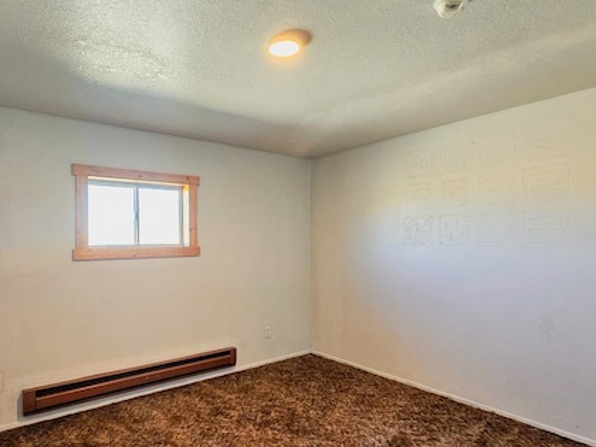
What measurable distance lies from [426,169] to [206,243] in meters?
2.15

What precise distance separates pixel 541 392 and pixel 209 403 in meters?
2.49

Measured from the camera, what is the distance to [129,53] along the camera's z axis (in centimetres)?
191

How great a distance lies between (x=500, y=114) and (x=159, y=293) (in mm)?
3154

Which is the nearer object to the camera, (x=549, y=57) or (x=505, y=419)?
(x=549, y=57)

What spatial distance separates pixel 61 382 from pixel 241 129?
2.52 metres

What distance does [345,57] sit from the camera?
208cm

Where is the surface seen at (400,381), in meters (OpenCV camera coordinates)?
(0.96, 1.52, 3.57)

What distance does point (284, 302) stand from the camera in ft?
13.8

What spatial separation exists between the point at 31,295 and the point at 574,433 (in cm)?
395

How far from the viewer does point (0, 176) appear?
2467mm

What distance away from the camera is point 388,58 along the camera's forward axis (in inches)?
83.7

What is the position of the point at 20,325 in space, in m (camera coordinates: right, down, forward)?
(-2.05, 0.75, 2.47)

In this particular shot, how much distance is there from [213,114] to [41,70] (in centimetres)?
116

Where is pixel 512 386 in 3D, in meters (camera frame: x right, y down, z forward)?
(1.61, 1.25, 2.93)

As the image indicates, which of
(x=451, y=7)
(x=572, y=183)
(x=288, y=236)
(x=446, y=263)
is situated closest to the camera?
(x=451, y=7)

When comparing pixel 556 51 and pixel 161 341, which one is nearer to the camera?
pixel 556 51

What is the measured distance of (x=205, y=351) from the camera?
347cm

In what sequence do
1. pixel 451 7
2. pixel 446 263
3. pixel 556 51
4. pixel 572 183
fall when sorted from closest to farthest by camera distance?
pixel 451 7 < pixel 556 51 < pixel 572 183 < pixel 446 263

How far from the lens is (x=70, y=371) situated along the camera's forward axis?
2.66 metres

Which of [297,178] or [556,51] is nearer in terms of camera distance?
[556,51]

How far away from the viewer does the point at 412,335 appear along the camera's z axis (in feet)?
11.6

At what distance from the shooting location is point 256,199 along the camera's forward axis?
4.01 m
